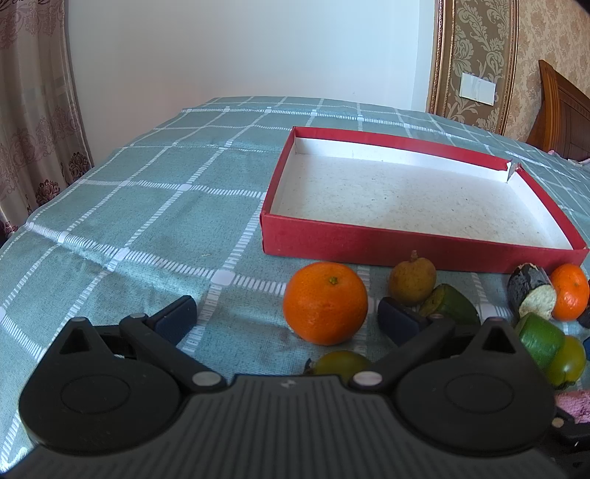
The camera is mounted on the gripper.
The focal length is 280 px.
How far is the brown pear-like fruit from me, looking through this camera (cm)? Use a full sentence.
=> The camera's distance to the brown pear-like fruit comes out to 14.4 cm.
How much is the width of the orange (cm)? Use a full sentence.
=> The orange is approximately 4.2 cm in width.
Check which of the shallow red box and the orange is farther from the camera. Use a full sentence.
=> Out of the shallow red box and the orange, the one further from the camera is the shallow red box.
